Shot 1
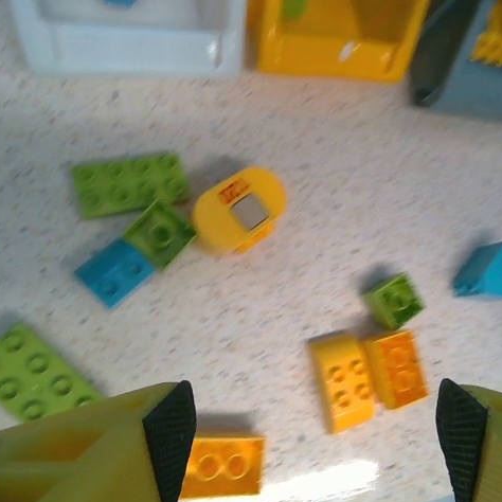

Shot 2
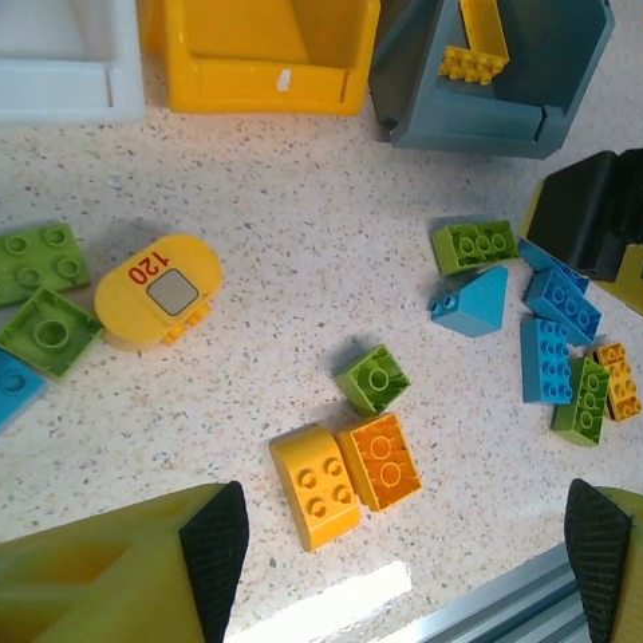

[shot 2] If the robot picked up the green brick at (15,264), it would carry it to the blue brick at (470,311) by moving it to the right in the frame.
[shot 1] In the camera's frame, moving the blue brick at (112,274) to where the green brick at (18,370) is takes 3.9 cm to the left, 4.7 cm down and 1.7 cm back.
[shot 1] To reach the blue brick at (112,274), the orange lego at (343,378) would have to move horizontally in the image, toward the left.
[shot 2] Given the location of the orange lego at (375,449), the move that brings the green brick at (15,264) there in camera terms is 16.4 cm to the right, 10.0 cm down and 6.0 cm forward.
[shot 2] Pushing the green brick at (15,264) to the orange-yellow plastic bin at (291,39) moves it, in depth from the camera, farther
